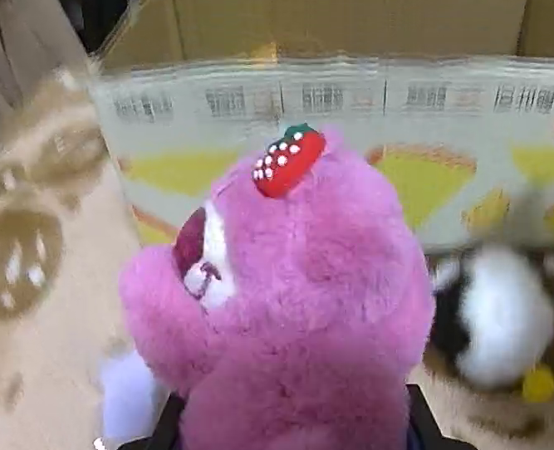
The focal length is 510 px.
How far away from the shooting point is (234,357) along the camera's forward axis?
9.9 cm

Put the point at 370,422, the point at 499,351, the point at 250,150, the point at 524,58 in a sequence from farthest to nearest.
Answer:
the point at 524,58 → the point at 250,150 → the point at 499,351 → the point at 370,422

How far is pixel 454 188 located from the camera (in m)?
0.232

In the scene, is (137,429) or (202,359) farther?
(137,429)

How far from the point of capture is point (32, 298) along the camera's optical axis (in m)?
0.290

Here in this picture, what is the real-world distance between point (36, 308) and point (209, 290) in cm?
22.3

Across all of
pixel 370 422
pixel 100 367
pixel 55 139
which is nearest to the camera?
pixel 370 422

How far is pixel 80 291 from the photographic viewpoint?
0.929ft

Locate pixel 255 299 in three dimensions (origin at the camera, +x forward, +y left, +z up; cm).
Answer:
(10.0, 0.4, -1.5)

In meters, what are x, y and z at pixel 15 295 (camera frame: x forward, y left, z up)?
(0.294, 0.167, -0.042)

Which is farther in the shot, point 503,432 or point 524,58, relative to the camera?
point 524,58

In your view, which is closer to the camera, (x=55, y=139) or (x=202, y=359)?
(x=202, y=359)

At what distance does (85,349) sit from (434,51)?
0.288 m

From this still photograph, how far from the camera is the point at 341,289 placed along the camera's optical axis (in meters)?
0.100

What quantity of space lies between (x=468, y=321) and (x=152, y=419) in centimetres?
14.2

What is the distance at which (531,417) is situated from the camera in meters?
0.207

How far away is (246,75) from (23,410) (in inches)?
7.92

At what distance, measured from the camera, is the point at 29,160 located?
392 millimetres

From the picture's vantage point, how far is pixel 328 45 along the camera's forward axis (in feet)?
1.078

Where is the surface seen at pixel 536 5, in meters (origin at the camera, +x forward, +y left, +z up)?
(0.281, -0.165, 0.146)

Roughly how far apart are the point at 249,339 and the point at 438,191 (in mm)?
162

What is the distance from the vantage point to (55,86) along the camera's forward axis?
489 millimetres

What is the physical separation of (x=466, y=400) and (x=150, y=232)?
0.178 m
